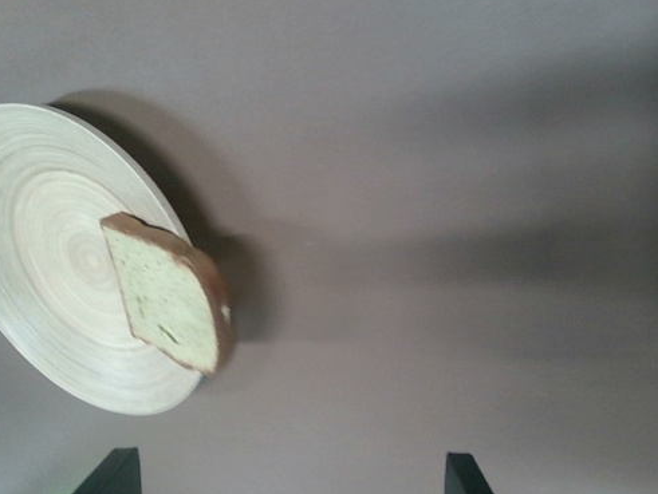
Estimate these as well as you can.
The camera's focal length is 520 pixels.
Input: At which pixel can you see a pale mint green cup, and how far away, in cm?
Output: I can't tell, because I don't see any pale mint green cup.
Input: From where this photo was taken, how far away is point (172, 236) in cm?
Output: 38.7 centimetres.
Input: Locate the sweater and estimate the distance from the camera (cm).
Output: I don't see the sweater anywhere in the frame.
